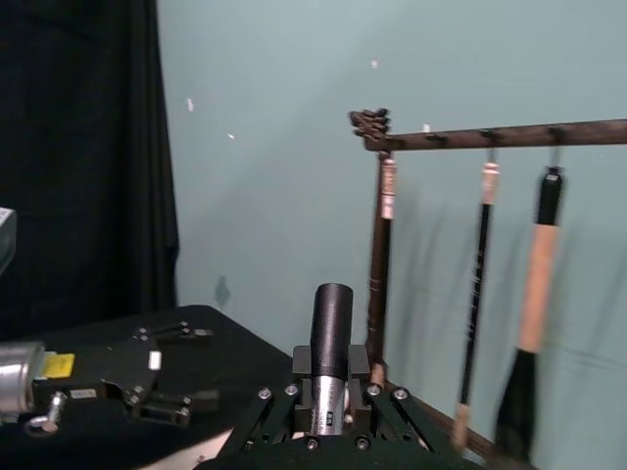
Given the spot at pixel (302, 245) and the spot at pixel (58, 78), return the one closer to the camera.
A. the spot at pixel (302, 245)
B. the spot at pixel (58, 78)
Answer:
A
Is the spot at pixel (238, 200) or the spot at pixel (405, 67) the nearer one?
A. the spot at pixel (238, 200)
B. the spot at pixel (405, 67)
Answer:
B
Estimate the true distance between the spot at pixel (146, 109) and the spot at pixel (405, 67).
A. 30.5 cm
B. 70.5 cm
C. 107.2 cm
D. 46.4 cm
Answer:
B
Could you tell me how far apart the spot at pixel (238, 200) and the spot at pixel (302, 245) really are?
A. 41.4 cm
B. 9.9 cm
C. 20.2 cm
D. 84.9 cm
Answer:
C
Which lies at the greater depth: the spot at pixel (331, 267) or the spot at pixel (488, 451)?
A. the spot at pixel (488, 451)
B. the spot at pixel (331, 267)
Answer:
B
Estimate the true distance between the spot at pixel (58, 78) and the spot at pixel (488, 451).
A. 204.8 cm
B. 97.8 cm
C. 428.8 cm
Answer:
B
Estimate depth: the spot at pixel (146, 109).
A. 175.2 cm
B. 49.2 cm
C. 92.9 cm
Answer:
C
